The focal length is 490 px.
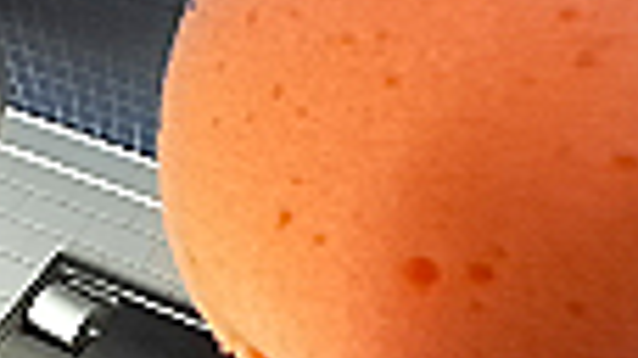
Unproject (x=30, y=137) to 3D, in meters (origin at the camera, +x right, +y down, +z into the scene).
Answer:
(-0.722, -0.105, 1.180)

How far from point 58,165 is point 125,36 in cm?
39.9

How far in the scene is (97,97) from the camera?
108.9 centimetres

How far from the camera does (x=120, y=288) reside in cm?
94.2

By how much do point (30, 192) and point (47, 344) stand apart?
0.373 meters

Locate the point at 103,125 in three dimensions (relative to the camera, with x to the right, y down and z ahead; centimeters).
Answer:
(-52.3, -12.9, 115.7)

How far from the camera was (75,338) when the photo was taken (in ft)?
2.838

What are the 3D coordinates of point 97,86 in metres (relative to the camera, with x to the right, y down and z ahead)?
(-0.492, -0.206, 1.061)

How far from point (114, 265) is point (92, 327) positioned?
144 mm

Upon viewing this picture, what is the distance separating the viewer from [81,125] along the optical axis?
118.8 centimetres

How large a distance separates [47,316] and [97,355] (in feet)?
0.381

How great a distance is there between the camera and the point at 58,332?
0.837 metres

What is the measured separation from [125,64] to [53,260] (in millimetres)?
425

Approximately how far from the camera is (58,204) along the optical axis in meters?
1.070

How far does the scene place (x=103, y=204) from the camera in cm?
108.6

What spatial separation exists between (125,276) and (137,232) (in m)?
0.117

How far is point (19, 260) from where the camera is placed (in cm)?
96.9

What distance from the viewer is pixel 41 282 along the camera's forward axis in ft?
3.031
